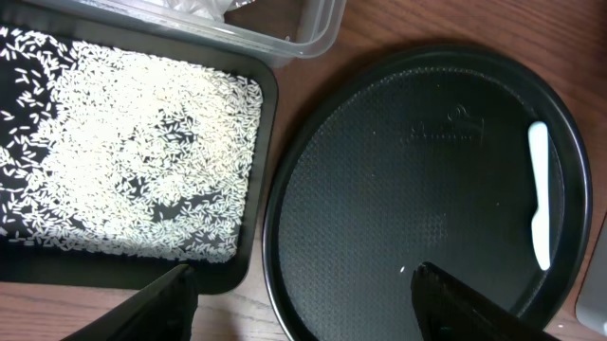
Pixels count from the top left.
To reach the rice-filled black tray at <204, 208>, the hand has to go left.
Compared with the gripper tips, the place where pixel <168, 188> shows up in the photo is higher.
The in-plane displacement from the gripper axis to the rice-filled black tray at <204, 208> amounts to 8.9 centimeters to the left and 7.6 centimeters down.
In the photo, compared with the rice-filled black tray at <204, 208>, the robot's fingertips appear lower.
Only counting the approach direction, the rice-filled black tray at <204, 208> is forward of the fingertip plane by 15.5 centimeters.
